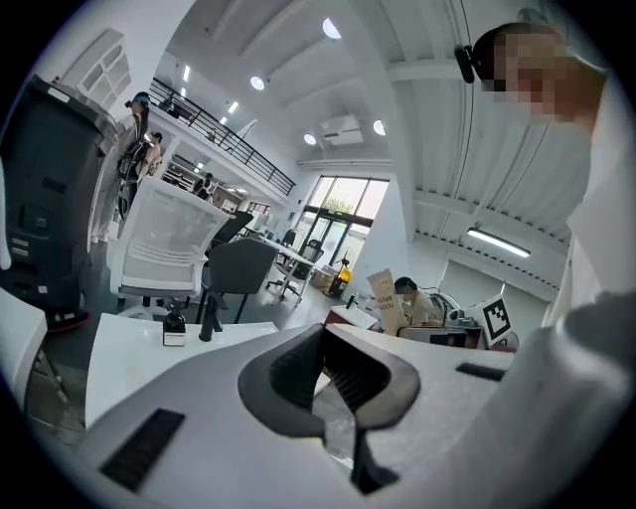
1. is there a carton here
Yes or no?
Yes.
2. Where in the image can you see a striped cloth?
Striped cloth not visible.
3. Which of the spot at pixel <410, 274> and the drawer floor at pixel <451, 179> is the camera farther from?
No drawer floor in this image.
